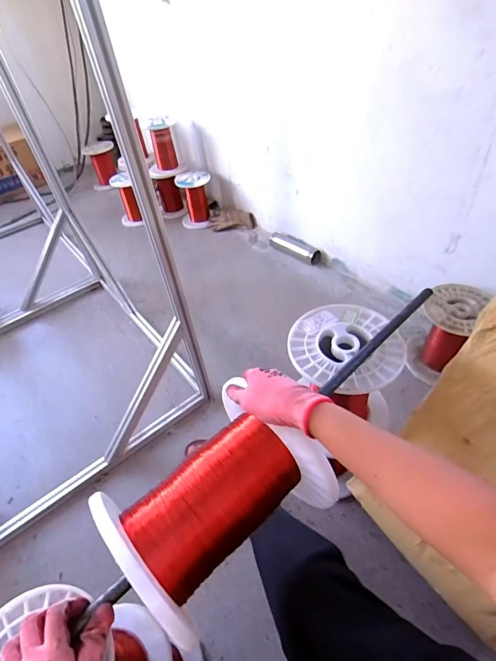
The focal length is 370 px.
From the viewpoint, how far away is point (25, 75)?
1949mm

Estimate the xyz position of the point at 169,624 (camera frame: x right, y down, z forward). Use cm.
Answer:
(-7.4, 28.0, 34.7)

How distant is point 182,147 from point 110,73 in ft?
4.68

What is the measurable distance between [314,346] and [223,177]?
1351mm

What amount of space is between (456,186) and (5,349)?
154.9 centimetres

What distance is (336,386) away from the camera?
56.0 centimetres

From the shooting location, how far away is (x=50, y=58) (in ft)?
6.19

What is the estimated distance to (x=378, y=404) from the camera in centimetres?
77.5

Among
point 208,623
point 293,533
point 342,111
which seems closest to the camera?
point 293,533

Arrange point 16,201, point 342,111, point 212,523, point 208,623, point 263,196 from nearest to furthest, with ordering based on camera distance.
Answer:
point 212,523 → point 208,623 → point 342,111 → point 263,196 → point 16,201

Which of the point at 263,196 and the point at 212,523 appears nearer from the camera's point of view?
the point at 212,523

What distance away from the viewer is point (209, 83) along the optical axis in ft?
5.04

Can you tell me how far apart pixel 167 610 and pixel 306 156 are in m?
1.34

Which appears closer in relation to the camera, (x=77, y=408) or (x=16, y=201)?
(x=77, y=408)

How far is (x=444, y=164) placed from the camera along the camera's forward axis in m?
0.97

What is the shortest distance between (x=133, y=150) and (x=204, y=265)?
94.8 cm

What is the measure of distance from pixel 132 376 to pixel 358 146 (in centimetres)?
102.3

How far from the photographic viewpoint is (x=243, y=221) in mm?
1732

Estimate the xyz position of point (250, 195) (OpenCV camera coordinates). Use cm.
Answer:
(1.3, -61.0, 164.7)

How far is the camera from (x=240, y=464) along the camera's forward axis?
0.45m

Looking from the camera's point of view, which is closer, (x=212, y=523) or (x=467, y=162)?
(x=212, y=523)

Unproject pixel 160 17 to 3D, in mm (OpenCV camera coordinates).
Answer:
(-362, -1290, 1509)

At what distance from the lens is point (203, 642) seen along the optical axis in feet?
2.36
